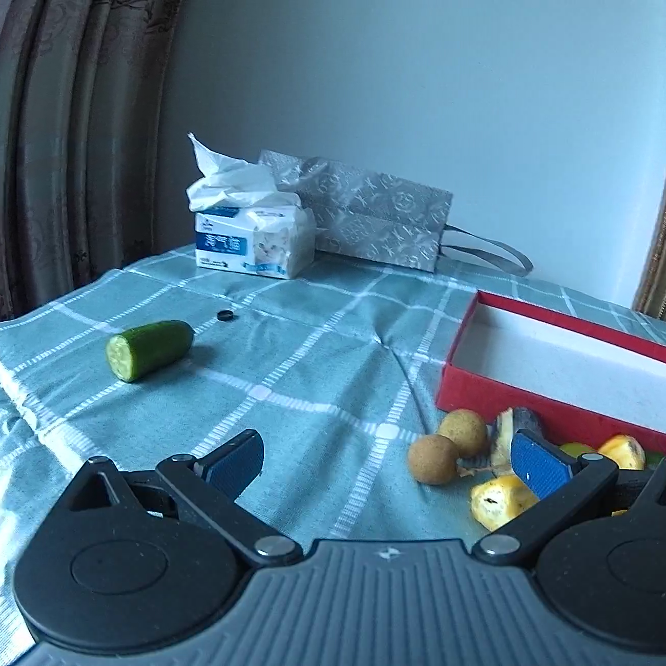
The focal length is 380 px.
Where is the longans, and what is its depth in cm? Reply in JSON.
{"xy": [434, 459], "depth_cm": 18.3}
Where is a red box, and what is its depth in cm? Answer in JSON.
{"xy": [495, 392], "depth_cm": 23.4}
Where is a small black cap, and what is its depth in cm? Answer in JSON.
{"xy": [225, 315], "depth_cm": 31.6}
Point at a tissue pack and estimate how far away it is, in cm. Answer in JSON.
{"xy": [252, 240], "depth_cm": 40.4}
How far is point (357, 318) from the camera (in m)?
0.362
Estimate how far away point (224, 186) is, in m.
0.398
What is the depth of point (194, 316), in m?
0.314
